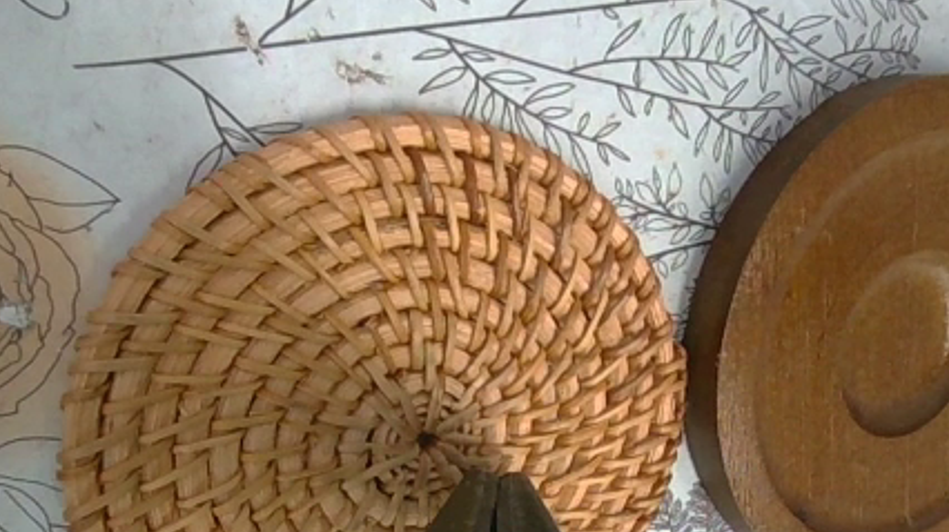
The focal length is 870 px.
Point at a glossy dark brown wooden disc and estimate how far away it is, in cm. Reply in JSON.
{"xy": [887, 332], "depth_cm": 18.2}
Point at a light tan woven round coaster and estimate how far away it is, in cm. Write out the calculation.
Location: (390, 303)
Opposite edges: (64, 434), (661, 307)
Size in pixels = √((661 − 64)² + (434 − 307)²) = 610 px
True size ≈ 9.9 cm
Depth = focal length × true size ÷ size in pixels = 870 × 9.9 ÷ 610 = 14.1 cm
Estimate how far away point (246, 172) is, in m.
0.12
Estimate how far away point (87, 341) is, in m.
0.12
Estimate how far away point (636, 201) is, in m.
0.16
